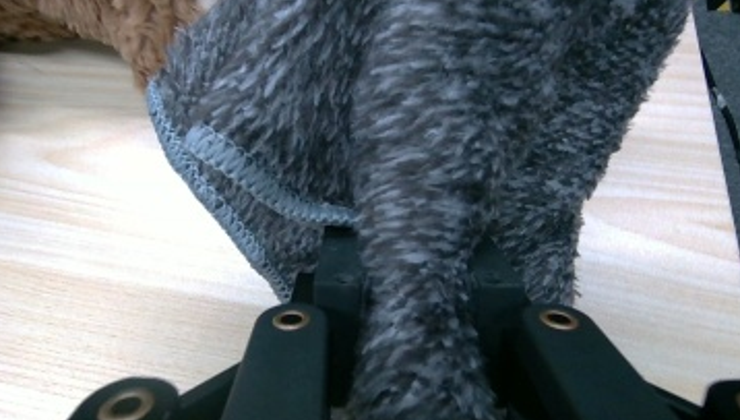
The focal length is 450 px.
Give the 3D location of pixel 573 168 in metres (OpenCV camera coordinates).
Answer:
(0.046, -0.009, 0.102)

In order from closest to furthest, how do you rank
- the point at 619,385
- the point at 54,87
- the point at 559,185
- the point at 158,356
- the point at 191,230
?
the point at 619,385 → the point at 559,185 → the point at 158,356 → the point at 191,230 → the point at 54,87

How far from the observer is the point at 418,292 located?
2.95 inches

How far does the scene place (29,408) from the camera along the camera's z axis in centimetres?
15.8

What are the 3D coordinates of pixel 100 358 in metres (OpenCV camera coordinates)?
(-0.102, 0.056, 0.165)

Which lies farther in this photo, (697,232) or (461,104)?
(697,232)

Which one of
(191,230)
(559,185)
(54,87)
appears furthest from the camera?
(54,87)

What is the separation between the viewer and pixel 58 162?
209mm

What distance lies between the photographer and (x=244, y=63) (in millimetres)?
84

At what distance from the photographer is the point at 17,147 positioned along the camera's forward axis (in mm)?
214

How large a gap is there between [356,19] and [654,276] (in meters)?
0.15

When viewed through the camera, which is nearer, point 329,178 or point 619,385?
point 619,385

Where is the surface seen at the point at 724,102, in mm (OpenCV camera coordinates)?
(760, -231, 977)

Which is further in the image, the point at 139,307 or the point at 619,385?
the point at 139,307

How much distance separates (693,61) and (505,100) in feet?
0.64

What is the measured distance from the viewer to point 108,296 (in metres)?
0.18

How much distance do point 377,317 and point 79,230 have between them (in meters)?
0.17

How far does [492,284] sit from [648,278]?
4.86 inches

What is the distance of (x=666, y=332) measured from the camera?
0.16 m

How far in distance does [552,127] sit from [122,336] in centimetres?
16.5

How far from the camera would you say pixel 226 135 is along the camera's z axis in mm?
87

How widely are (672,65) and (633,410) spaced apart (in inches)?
8.63

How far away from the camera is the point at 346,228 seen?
9.6 centimetres
